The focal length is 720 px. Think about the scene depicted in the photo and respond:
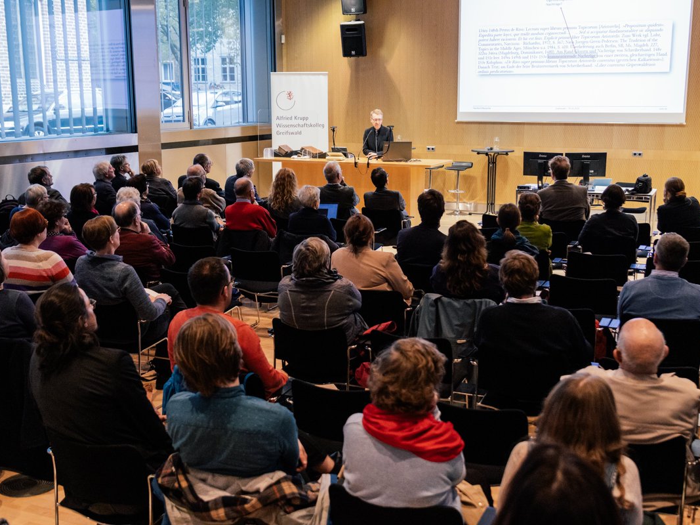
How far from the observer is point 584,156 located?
962 centimetres

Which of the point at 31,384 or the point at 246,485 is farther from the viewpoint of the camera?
the point at 31,384

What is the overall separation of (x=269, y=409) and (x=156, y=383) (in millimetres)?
2749

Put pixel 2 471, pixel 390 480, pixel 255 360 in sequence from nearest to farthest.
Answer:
pixel 390 480 → pixel 255 360 → pixel 2 471

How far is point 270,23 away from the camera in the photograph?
13454mm

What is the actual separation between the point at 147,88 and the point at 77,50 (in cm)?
127

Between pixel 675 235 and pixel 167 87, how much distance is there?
9.26m

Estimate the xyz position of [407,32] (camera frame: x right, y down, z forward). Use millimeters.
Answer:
(981, -3950, 12444)

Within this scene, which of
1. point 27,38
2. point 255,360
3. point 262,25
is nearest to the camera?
point 255,360

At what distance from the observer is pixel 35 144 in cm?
924

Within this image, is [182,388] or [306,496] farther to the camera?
[182,388]

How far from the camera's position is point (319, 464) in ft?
8.51

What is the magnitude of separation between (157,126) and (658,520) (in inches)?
399

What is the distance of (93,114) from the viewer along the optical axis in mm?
10304

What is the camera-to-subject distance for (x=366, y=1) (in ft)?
41.4

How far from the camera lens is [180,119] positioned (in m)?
12.0

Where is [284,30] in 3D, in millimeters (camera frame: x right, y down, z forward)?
(-1232, -4358, 13639)

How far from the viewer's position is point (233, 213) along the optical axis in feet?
20.7

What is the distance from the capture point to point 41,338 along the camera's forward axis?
2.65 meters

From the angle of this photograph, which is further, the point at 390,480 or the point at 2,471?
the point at 2,471

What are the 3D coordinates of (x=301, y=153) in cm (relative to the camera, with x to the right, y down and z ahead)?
(-79, -176, 1179)

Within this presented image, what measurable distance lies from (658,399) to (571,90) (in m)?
9.53

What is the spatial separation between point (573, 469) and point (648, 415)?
5.32 ft
